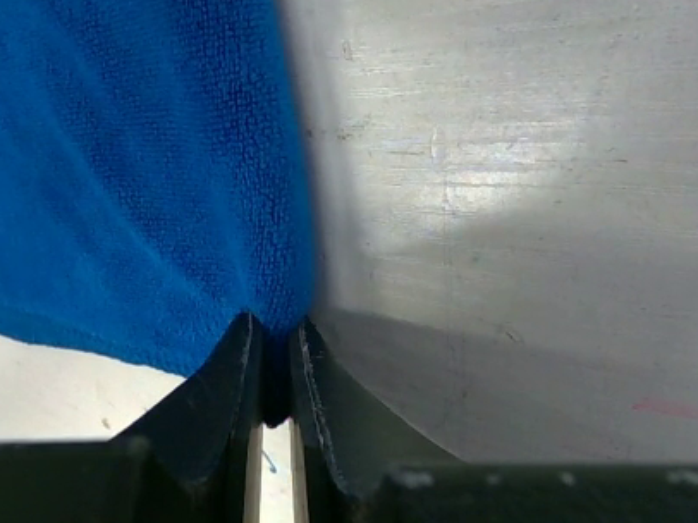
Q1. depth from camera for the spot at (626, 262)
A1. I'd estimate 10.6 cm.

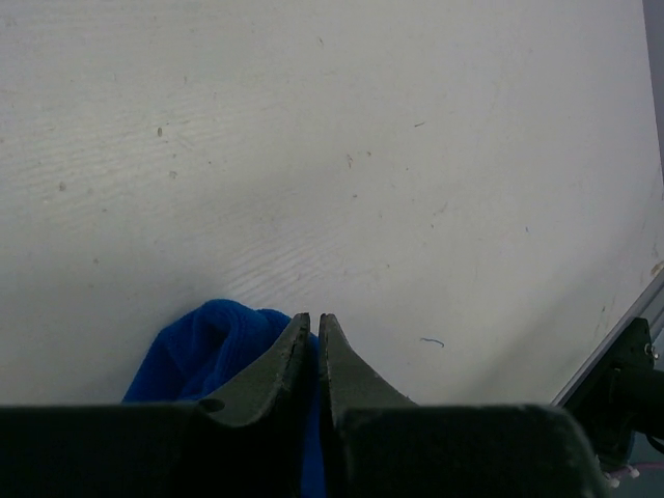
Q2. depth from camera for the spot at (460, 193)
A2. I'd estimate 28.5 cm.

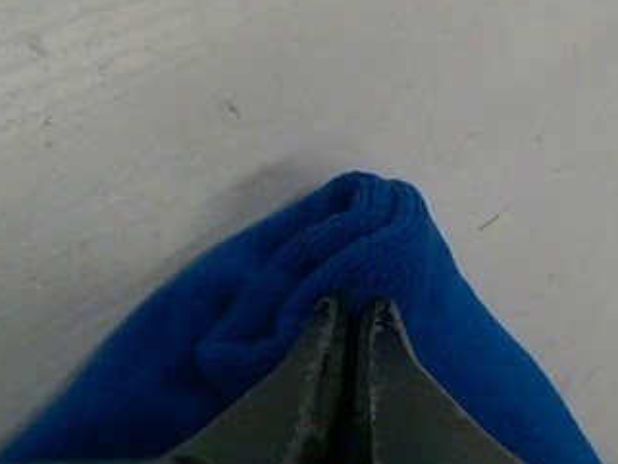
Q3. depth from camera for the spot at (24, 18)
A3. I'd estimate 14.9 cm.

